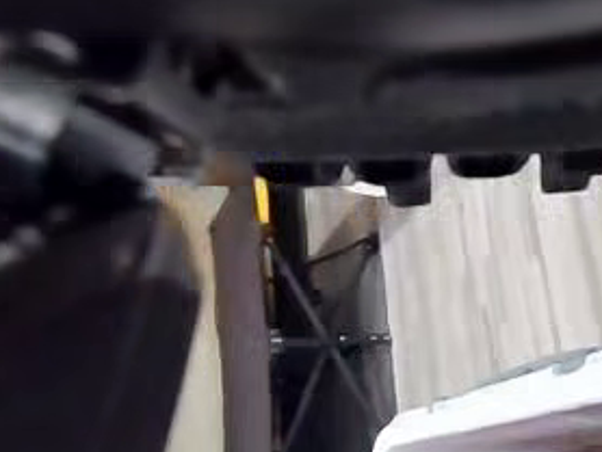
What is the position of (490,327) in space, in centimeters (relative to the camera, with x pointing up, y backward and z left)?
(-20.5, -126.0, -37.9)

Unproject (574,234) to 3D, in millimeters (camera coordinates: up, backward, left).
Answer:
(-15, -1050, -456)

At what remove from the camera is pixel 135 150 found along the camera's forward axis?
0.211 ft

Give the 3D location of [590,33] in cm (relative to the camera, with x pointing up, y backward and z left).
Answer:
(1.6, -5.4, -2.4)

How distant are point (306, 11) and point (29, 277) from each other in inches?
1.20

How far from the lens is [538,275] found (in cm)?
113.6

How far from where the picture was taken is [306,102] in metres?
0.064

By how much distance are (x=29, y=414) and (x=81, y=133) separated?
2.5cm

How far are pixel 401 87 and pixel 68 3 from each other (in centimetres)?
2.8

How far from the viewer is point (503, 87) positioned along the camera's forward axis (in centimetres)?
6.1

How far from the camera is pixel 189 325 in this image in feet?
0.232

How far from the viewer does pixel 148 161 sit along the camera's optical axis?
0.215 ft

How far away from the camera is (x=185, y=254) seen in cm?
6.9

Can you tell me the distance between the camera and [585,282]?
1.019m

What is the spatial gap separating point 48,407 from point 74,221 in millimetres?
16

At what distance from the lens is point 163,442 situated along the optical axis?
71 mm
